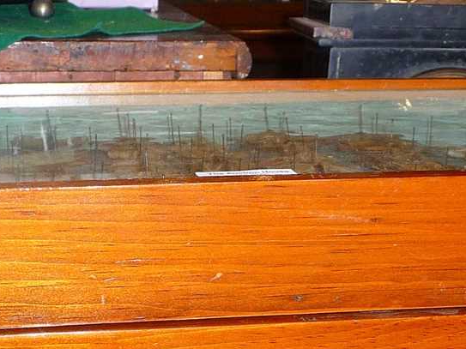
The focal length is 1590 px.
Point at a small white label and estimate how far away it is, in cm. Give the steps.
Pixel: (246, 172)
Endpoints: (195, 174), (295, 171)
Span in pixels = sqrt((295 - 195)^2 + (174 - 171)^2) = 100 px
Actual span: about 4.6 cm
Distance = focal length * actual span / span in pixels = 1590 * 4.6 / 100 = 73.1 cm
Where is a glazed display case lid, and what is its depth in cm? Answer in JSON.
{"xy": [196, 135], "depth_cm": 84.1}
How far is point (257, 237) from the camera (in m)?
0.697
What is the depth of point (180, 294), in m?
0.701
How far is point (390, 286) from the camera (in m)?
0.719
